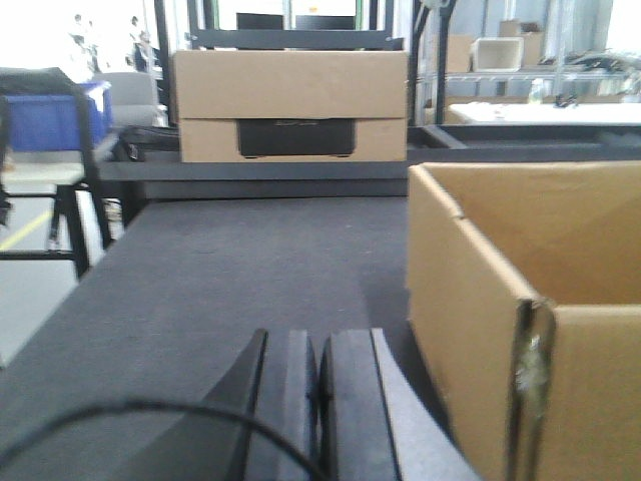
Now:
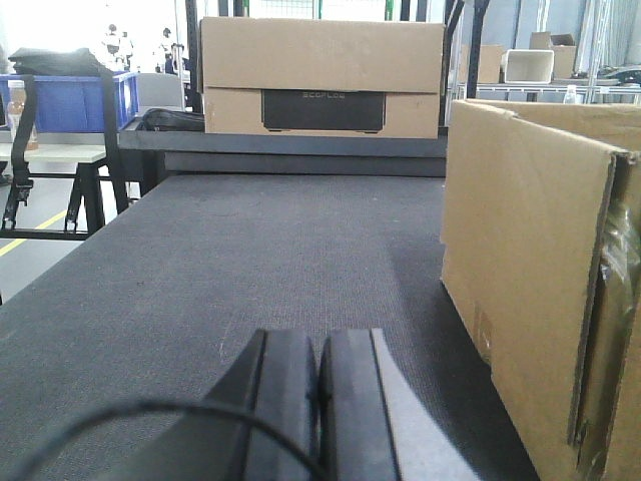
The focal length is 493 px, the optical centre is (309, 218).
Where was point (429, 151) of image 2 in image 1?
[397, 173]
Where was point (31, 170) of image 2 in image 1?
[8, 192]
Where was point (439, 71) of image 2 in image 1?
[404, 98]
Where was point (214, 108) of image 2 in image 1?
[191, 138]
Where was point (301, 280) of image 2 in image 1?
[282, 325]
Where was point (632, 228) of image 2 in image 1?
[540, 355]
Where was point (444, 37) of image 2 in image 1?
[408, 65]
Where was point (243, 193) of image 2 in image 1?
[223, 224]
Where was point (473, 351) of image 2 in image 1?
[433, 398]
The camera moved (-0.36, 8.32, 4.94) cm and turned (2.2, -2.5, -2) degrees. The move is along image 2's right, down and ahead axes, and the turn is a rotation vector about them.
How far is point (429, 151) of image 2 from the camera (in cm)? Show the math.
Same point in image 1: (397, 173)
Lens distortion: small
Corrected for the turn = (397, 173) rotated by (-2.2, 2.5, 2) degrees = (420, 195)
Disparity in y = 195 - 151 = 44 px
Pixels from centre = 195 - 218 = -23 px
Depth = (focal length · move down - pixels from centre · move ahead) / disparity = (493 · 8.32 - (-23) · 4.94) / 44 = (4101.76 - (-113.62)) / 44 = 4215.38 / 44 = 95.8 cm
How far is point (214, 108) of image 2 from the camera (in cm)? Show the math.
Same point in image 1: (191, 138)
Lens distortion: small
Corrected for the turn = (191, 138) rotated by (-2.2, 2.5, 2) degrees = (217, 154)
Disparity in y = 154 - 108 = 46 px
Pixels from centre = 154 - 218 = -64 px
Depth = (focal length · move down - pixels from centre · move ahead) / disparity = (493 · 8.32 - (-64) · 4.94) / 46 = (4101.76 - (-316.16)) / 46 = 4417.92 / 46 = 96.0 cm
